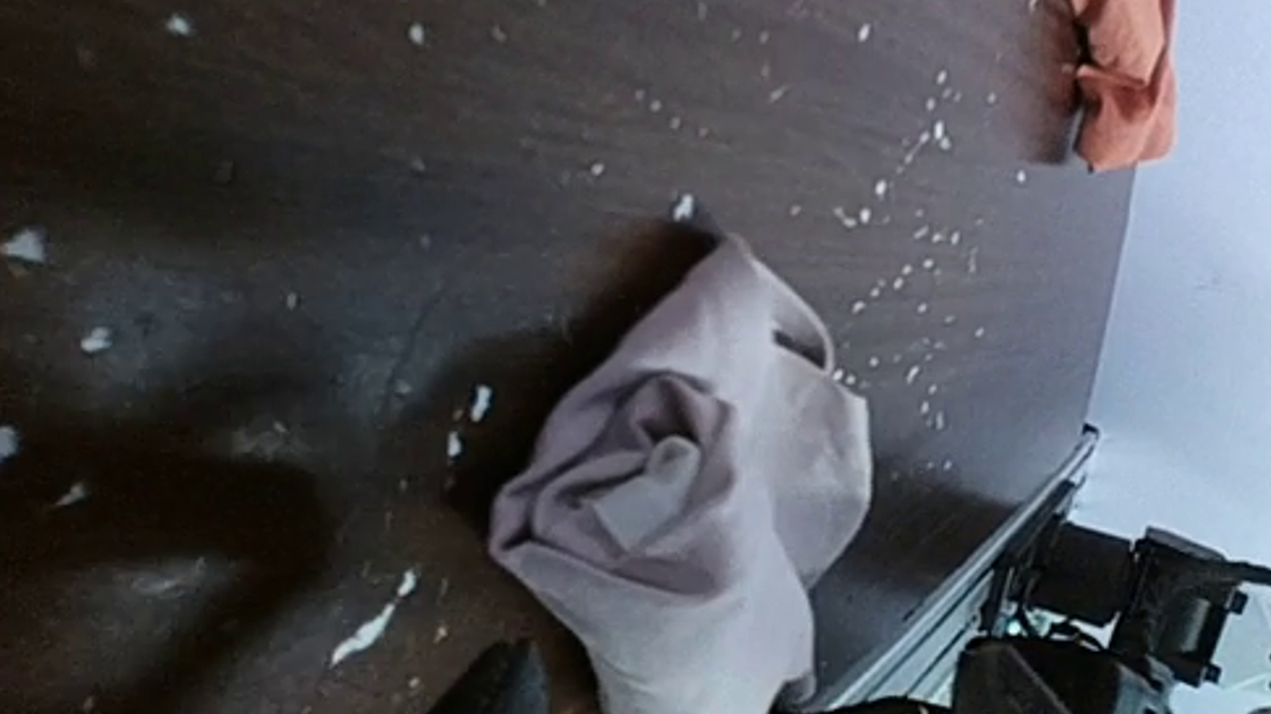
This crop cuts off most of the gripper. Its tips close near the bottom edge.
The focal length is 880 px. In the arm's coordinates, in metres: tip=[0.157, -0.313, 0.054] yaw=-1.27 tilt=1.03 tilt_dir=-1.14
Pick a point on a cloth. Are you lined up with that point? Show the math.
Cloth: at (694, 487)
Going straight down, the gripper lands at: (461, 541)
Offset right in the image: about 0.026 m
Offset up in the image: about 0.005 m
Image right, in the arm's axes = (cos(yaw), sin(yaw)) = (cos(-1.27), sin(-1.27)) = (0.296, -0.955)
Image up, in the arm's axes = (-sin(yaw), cos(yaw)) = (0.955, 0.296)
Move = offset right * image right + offset up * image up = 0.026 * (0.296, -0.955) + 0.005 * (0.955, 0.296) = (0.012, -0.023) m
New position = tip + move = (0.157, -0.313) + (0.012, -0.023) = (0.169, -0.336) m
Distance to move = sqrt(0.012^2 + (-0.023)^2) = 0.026 m
Lined up (within 0.02 m)? 0.026 >= 0.02, so no
